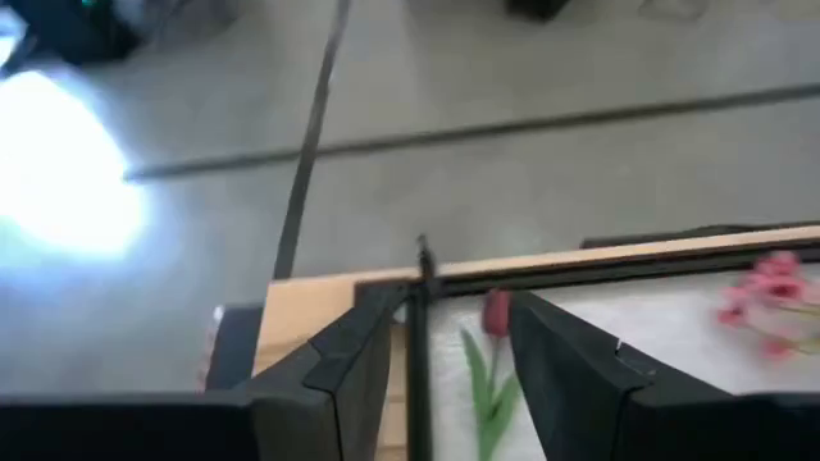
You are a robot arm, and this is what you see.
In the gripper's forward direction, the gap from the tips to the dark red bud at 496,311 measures 0.271 m.
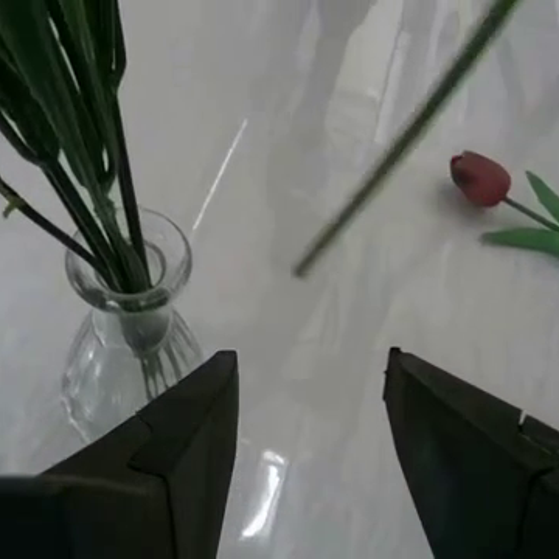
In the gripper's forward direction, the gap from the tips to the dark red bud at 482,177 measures 0.284 m.
